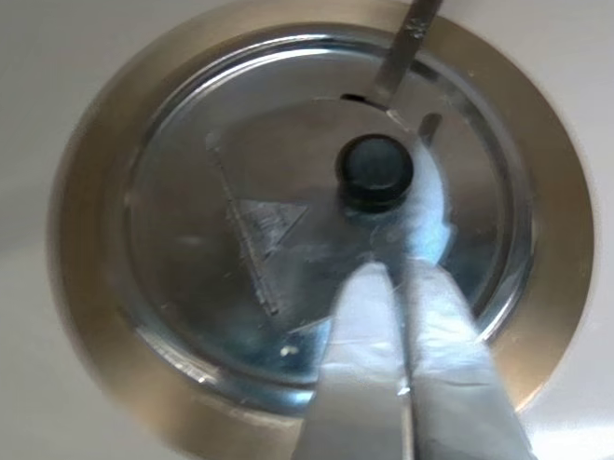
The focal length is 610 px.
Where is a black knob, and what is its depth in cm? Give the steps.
Location: (376, 169)
Edges: (371, 134), (378, 214)
Size in pixels = √((378 − 371)² + (214 − 134)²) = 80 px
Real size ≈ 4.6 cm
Depth = focal length × real size ÷ size in pixels = 610 × 4.6 ÷ 80 = 35.1 cm
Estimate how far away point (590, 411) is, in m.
0.325
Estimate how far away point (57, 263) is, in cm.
33.4
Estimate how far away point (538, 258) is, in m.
0.344
